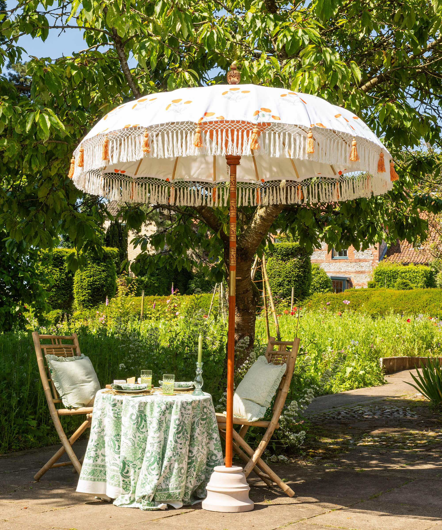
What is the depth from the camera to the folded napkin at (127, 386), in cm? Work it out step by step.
Edge pixels: (111, 386), (147, 386)
True span across the view ≈ 27.3 cm
Span in pixels = 147 - 111 = 36 px
Focal length ≈ 560 px
Depth = focal length · true span / span in pixels = 560 · 27.3 / 36 = 424.7 cm
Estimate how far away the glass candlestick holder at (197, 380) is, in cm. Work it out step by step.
Edge pixels: (202, 362), (197, 395)
True span across the view ≈ 25.8 cm
Span in pixels = √((202 - 197)² + (395 - 362)²) = 33 px
Depth = focal length · true span / span in pixels = 560 · 25.8 / 33 = 437.8 cm
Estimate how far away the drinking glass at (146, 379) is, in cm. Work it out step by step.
Edge pixels: (148, 370), (148, 389)
True span across the view ≈ 15.1 cm
Span in pixels = 389 - 370 = 19 px
Depth = focal length · true span / span in pixels = 560 · 15.1 / 19 = 445.1 cm
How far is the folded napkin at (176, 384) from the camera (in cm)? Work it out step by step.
Edge pixels: (158, 383), (193, 385)
True span across the view ≈ 28.7 cm
Span in pixels = √((193 - 158)² + (385 - 383)²) = 35 px
Depth = focal length · true span / span in pixels = 560 · 28.7 / 35 = 459.2 cm
